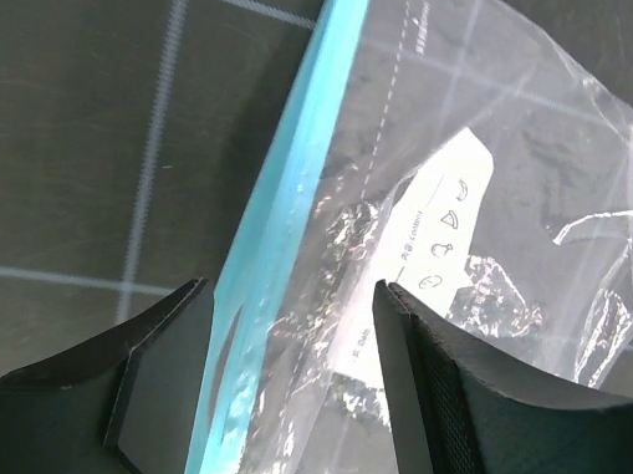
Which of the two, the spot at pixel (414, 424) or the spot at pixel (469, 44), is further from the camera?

The spot at pixel (469, 44)

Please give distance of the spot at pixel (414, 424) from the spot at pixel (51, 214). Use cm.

13.7 centimetres

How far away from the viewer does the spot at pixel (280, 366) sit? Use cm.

20.4 centimetres

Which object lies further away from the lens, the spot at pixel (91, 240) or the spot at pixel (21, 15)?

The spot at pixel (91, 240)

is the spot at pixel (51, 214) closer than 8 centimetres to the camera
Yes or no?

No

